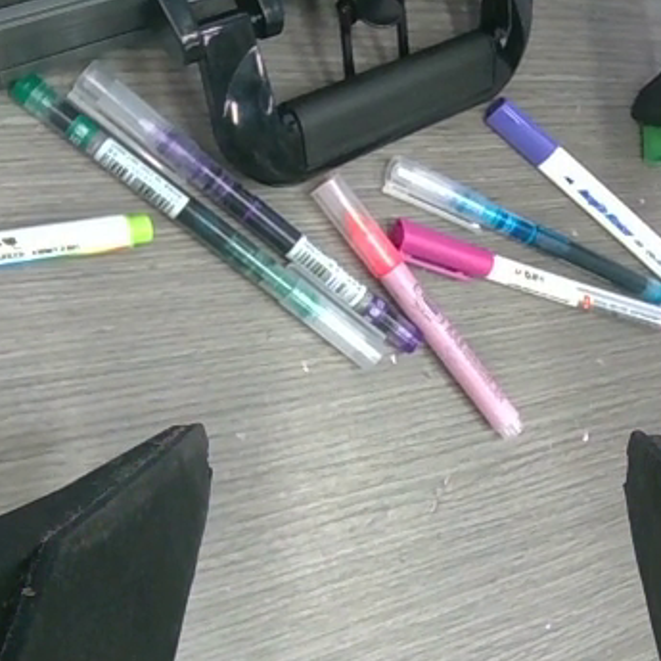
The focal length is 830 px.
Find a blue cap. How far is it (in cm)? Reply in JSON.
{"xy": [516, 129], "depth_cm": 33.2}
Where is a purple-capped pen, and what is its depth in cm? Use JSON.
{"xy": [98, 96], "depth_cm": 25.1}
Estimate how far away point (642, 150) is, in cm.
37.6
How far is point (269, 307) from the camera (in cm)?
28.2
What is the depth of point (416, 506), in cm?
30.4
